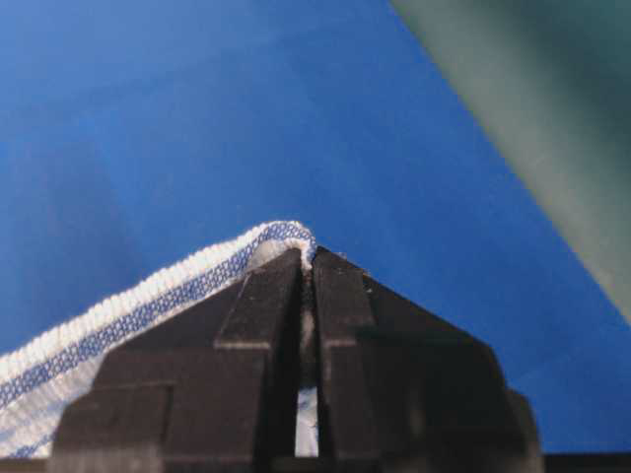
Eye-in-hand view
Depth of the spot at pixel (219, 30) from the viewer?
436 mm

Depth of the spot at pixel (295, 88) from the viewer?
411 mm

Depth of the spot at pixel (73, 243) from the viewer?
345 mm

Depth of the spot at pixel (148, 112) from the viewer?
395 mm

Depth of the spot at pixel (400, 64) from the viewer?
426 mm

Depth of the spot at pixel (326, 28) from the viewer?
442 mm

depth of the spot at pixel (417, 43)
437 mm

